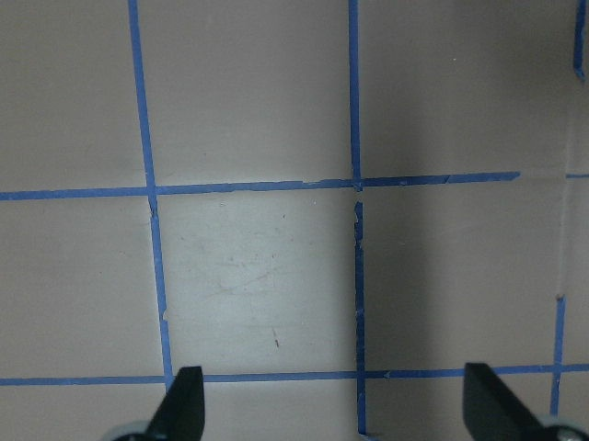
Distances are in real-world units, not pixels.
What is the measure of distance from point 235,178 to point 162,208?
9.2cm

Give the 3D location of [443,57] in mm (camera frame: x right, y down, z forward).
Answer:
(158, -178, 460)

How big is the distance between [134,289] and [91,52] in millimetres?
272

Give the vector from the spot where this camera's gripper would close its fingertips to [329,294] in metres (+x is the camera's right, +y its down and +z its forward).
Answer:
(0.026, 0.029, 0.347)

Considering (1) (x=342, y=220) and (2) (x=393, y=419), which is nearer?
(1) (x=342, y=220)

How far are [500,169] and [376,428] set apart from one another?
1.141ft

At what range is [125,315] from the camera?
0.517m

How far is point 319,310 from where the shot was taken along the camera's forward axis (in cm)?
51.0

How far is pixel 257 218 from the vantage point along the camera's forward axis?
0.493 m

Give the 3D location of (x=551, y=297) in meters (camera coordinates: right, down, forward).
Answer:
(0.300, 0.089, 0.502)

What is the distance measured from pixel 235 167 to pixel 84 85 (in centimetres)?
18.9

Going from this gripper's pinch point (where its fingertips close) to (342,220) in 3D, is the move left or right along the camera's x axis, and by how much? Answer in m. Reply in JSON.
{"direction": "right", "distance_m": 0.040}

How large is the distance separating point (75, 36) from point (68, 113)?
0.274ft

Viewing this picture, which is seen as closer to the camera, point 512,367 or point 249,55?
point 249,55

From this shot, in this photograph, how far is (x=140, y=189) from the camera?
1.610ft

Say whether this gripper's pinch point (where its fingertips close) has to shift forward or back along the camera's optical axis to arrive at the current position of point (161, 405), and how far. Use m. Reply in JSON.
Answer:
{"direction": "back", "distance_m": 0.040}

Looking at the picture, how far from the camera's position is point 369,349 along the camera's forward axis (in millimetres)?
518

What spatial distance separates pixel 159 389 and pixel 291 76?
1.339ft

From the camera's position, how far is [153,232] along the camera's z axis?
0.499 m

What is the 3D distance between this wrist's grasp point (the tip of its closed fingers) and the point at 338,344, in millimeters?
370

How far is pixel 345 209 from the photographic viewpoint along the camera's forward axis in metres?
0.490

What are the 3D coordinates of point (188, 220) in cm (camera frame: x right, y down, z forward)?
(-12.6, -0.3, 49.5)

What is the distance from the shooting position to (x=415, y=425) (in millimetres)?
533

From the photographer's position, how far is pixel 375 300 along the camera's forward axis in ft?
1.664

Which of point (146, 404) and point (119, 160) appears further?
point (146, 404)
